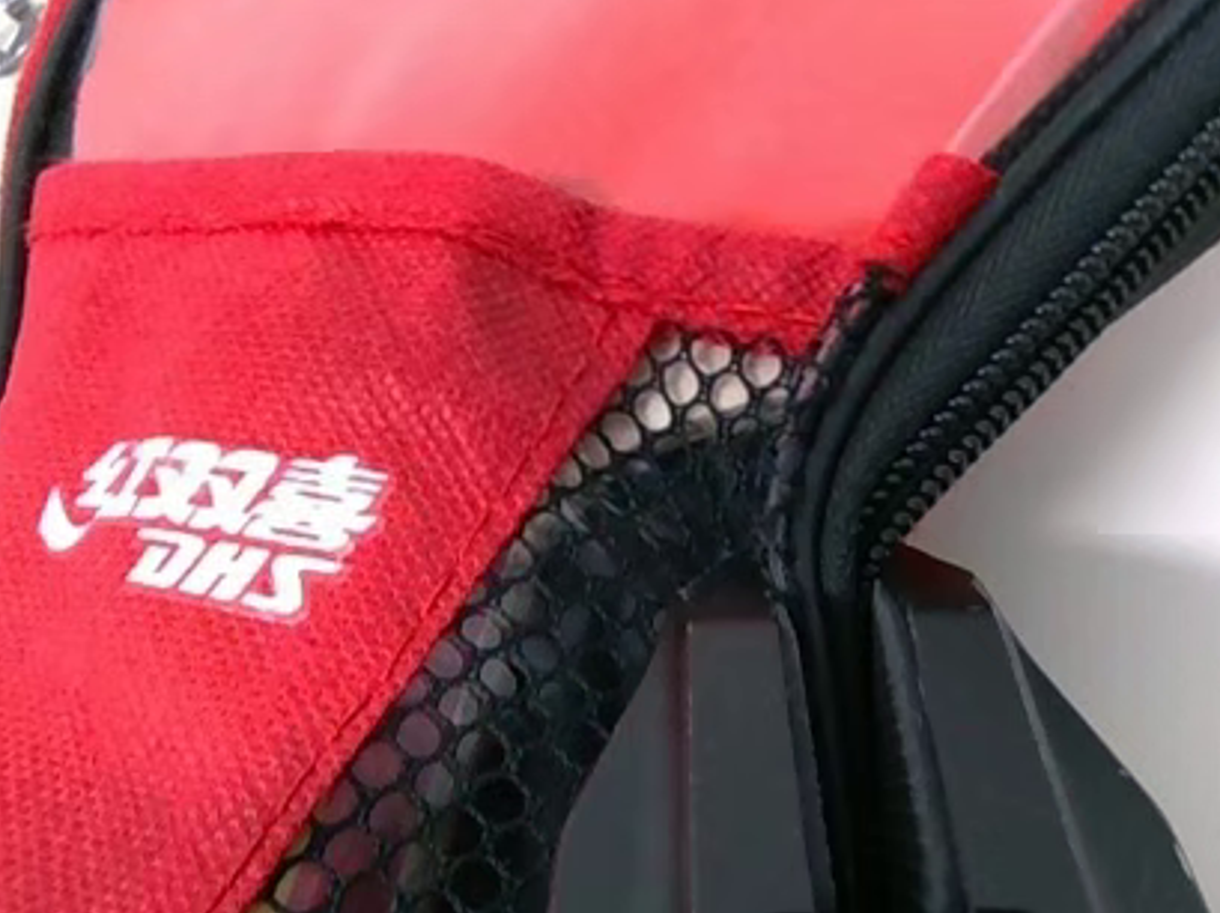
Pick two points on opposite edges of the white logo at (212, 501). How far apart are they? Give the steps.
Real size ~ 1.4 cm
Endpoints: (189, 599), (226, 448)
Size in pixels = sqrt((226 - 189)**2 + (599 - 448)**2) = 155 px
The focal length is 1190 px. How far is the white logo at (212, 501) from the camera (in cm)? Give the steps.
Distance = focal length * real size / size in pixels = 1190 * 1.4 / 155 = 10.7 cm
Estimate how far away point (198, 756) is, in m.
0.09
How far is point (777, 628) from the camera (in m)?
0.08
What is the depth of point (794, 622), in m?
0.08
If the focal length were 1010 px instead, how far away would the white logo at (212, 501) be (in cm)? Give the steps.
Distance = focal length * real size / size in pixels = 1010 * 1.4 / 155 = 9.1 cm
